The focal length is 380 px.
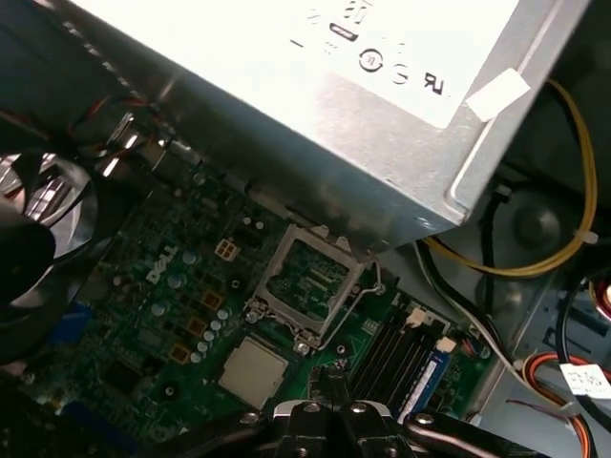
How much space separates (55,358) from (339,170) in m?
0.226

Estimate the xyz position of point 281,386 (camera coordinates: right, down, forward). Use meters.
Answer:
(-0.014, 0.090, 0.222)

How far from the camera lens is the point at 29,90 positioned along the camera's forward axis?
0.451ft

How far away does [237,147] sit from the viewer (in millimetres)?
161

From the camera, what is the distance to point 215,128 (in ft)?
0.496

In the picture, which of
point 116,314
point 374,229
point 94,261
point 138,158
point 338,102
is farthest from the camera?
point 116,314

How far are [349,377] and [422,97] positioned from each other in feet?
0.574

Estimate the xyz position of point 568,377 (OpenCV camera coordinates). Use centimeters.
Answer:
(11.7, 6.4, 16.5)

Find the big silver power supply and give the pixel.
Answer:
[315, 114]

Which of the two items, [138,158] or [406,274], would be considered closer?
[138,158]

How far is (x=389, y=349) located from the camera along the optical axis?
0.725 ft

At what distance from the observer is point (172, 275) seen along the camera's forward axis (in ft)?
0.754

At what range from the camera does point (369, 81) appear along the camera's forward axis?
98 millimetres

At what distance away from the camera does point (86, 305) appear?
9.11 inches

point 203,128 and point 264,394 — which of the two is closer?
point 203,128

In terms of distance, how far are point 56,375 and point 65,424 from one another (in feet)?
0.116

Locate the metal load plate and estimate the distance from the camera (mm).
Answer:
(311, 277), 234 mm

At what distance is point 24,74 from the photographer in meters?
0.133

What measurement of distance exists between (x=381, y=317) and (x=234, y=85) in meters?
0.171
